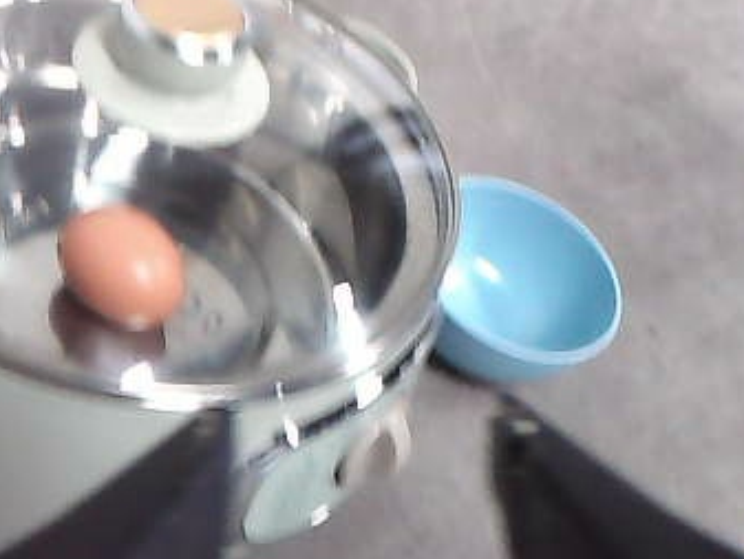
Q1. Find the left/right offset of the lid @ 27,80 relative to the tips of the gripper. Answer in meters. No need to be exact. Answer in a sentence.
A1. Measured left/right from the fingertips, the lid @ 27,80 sits 0.15 m left.

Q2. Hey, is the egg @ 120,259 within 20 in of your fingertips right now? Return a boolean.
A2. true

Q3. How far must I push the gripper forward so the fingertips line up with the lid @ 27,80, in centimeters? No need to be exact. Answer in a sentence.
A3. The lid @ 27,80 lies ahead of the gripper tips, along the gripper axis, by 32 cm.

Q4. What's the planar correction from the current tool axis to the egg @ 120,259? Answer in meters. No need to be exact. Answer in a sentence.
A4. The alignment correction needed for the egg @ 120,259 in gripper coordinates is 0.10 m left and 0.09 m down.

